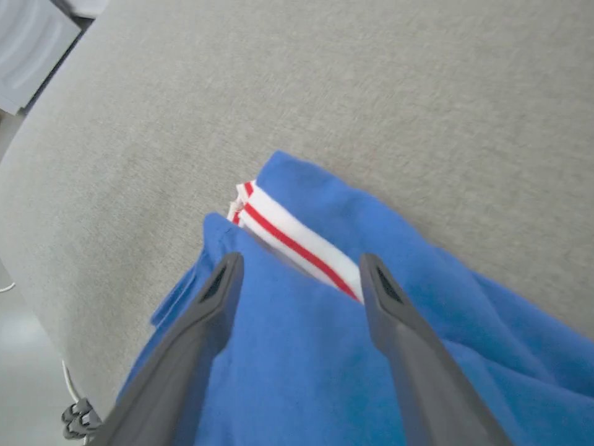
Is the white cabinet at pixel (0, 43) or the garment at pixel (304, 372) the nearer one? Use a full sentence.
Depth-wise, of the white cabinet at pixel (0, 43) and the garment at pixel (304, 372), the nearer is the garment.
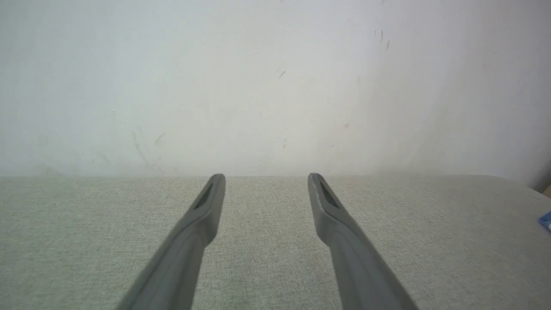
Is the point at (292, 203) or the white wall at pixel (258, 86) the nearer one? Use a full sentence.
Depth-wise, of the point at (292, 203) and the white wall at pixel (258, 86), the nearer is the point at (292, 203).
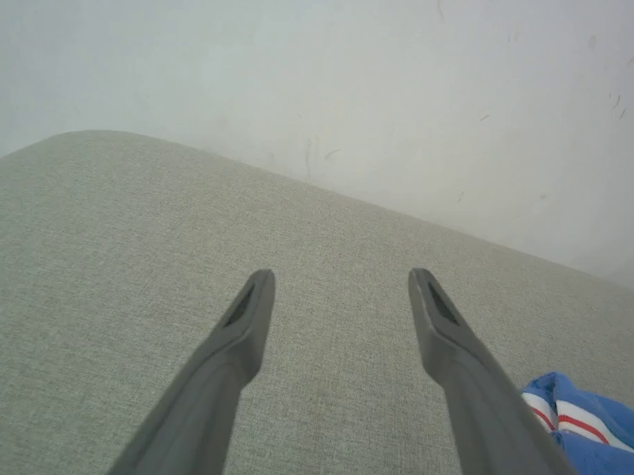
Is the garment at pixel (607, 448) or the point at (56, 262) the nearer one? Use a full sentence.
Depth-wise, of the garment at pixel (607, 448) and the point at (56, 262), the nearer is the garment at pixel (607, 448).
